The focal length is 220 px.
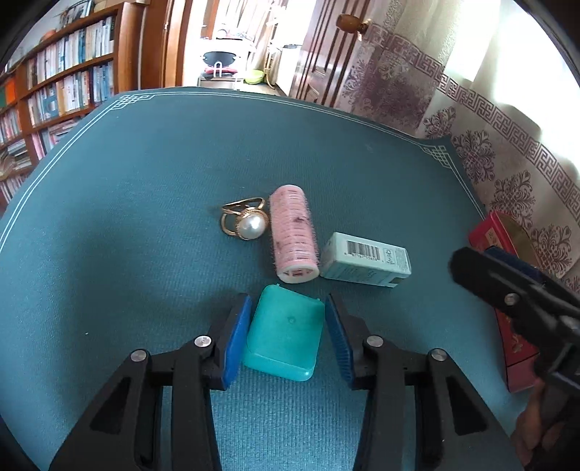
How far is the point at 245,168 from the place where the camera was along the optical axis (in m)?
0.207

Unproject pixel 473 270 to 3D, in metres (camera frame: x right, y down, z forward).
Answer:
(0.086, 0.013, 0.075)

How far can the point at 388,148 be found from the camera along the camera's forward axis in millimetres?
333

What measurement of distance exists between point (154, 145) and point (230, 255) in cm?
17.0

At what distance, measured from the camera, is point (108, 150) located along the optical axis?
0.185 metres

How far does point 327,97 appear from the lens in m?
0.578

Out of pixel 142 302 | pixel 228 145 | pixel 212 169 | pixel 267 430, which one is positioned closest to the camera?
pixel 267 430

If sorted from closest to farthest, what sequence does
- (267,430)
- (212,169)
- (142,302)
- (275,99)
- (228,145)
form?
(267,430) → (142,302) → (212,169) → (228,145) → (275,99)

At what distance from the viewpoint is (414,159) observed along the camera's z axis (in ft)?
1.115

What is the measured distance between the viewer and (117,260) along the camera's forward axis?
0.406 ft

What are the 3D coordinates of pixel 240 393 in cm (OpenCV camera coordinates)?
(-2.5, 8.2, 9.9)

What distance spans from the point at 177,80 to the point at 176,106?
6.739ft

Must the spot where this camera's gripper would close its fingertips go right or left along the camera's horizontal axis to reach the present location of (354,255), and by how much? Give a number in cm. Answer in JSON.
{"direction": "right", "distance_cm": 4.5}

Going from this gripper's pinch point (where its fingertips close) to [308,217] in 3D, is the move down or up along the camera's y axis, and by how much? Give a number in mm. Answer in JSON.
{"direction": "up", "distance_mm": 52}

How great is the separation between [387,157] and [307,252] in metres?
0.264

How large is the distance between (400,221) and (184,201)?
0.212 meters

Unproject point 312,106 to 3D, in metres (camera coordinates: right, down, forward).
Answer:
(0.049, -0.255, 0.361)

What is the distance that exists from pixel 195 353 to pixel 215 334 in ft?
0.051

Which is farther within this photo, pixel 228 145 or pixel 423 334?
pixel 228 145

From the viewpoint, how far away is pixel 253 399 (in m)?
0.099

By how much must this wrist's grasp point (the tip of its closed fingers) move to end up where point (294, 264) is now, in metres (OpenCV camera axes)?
(0.005, -0.022, 0.001)

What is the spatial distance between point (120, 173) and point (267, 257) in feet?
0.568

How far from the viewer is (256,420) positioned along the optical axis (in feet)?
0.301

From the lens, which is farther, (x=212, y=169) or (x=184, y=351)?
(x=212, y=169)

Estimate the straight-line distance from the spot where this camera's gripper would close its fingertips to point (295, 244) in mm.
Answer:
35

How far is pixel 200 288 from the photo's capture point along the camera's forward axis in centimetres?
13.0

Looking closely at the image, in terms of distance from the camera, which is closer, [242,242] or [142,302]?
[142,302]
